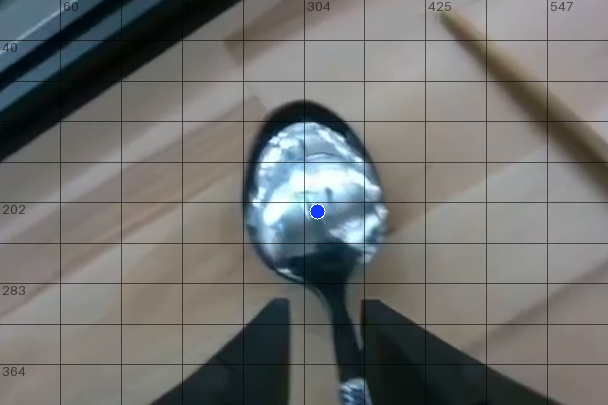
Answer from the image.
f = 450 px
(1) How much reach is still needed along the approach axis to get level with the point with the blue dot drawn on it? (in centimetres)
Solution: Approx. 1.5cm
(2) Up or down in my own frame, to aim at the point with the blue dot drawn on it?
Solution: Up
